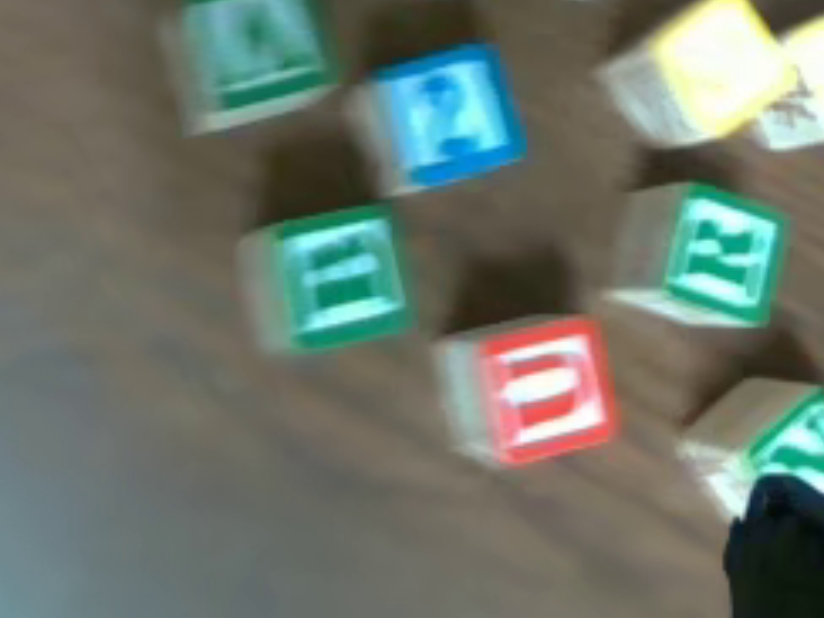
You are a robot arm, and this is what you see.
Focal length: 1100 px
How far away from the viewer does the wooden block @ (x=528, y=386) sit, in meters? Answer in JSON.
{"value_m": 0.260}
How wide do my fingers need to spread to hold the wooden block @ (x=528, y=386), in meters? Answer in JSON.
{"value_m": 0.042}
